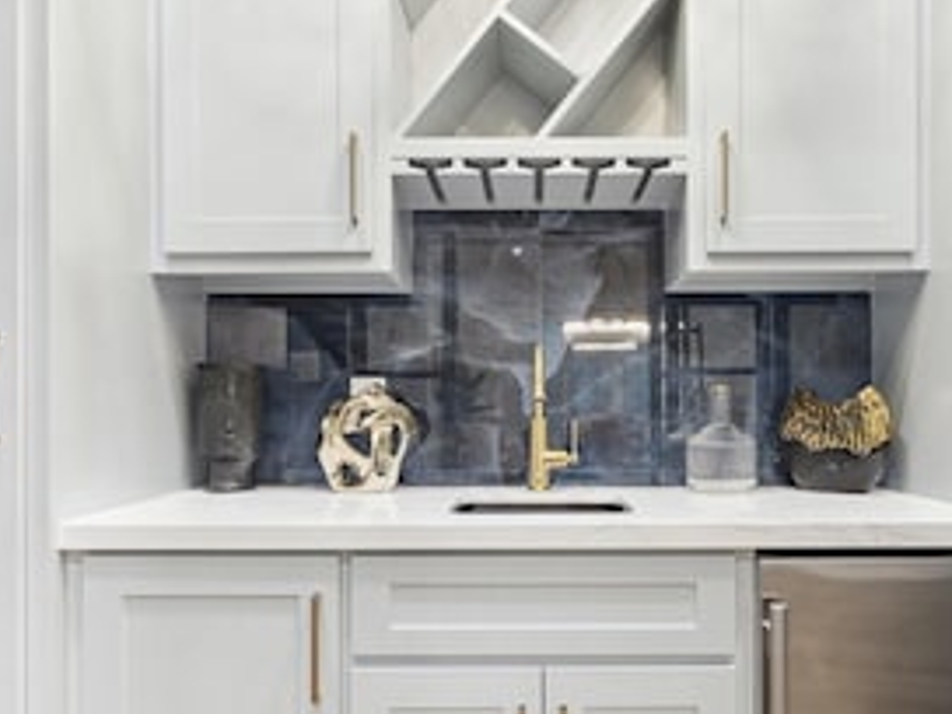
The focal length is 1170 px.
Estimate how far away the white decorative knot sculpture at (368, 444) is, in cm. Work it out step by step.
Opposite edges: (368, 382), (368, 493)
Actual size ≈ 21.7 cm
Size in the image = 493 − 382 = 111 px
Depth = focal length × actual size ÷ size in the image = 1170 × 21.7 ÷ 111 = 228.7 cm
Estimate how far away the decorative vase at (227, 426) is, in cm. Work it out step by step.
Opposite edges: (227, 361), (227, 492)
Actual size ≈ 24.6 cm
Size in the image = 492 − 361 = 131 px
Depth = focal length × actual size ÷ size in the image = 1170 × 24.6 ÷ 131 = 219.7 cm
